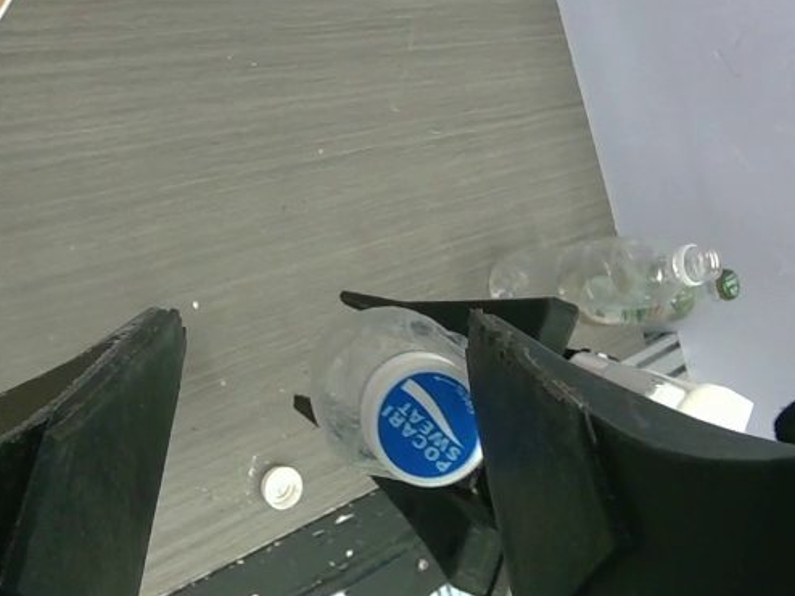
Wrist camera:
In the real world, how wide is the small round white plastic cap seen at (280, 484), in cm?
3.3 centimeters
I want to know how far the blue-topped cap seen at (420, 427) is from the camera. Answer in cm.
Approximately 14.8 centimeters.
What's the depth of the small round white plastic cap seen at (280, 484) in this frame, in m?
It's roughly 0.484 meters from the lens.
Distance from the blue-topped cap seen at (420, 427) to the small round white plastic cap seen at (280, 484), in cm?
36.8 centimeters
